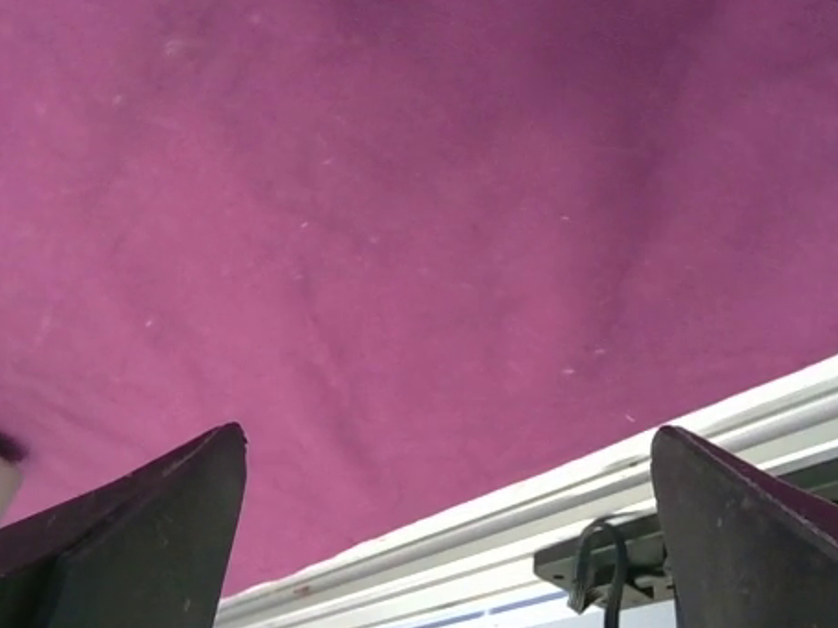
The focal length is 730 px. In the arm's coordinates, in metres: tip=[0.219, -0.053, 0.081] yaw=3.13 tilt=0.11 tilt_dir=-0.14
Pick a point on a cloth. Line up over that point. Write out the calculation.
Cloth: at (444, 194)
Going straight down, the gripper lands at: (478, 217)
Offset right in the image ≈ -0.009 m
Offset up in the image ≈ 0.007 m
Image right, in the arm's axes = (cos(yaw), sin(yaw)) = (cos(3.13), sin(3.13)) = (-1.000, 0.012)
Image up, in the arm's axes = (-sin(yaw), cos(yaw)) = (-0.012, -1.000)
Move = offset right × image right + offset up × image up = -0.009 × (-1.000, 0.012) + 0.007 × (-0.012, -1.000) = (0.009, -0.007) m
New position = tip + move = (0.219, -0.053) + (0.009, -0.007) = (0.228, -0.060) m
Length of the move = √(0.009² + (-0.007)²) = 0.011 m
Lined up already (within 0.02 m)? 0.011 < 0.02, so yes
